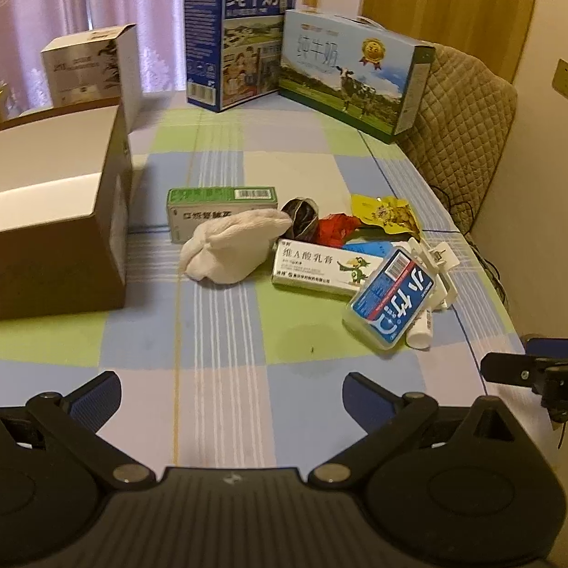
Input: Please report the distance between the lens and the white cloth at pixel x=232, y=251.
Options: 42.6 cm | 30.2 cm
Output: 30.2 cm
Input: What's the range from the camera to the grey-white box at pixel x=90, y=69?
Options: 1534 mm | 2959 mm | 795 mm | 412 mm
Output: 412 mm
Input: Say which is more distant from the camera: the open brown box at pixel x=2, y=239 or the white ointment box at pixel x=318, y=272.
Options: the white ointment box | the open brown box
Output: the white ointment box
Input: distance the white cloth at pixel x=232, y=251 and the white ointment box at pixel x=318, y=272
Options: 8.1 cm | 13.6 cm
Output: 8.1 cm
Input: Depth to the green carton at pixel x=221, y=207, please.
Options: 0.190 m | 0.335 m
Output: 0.335 m
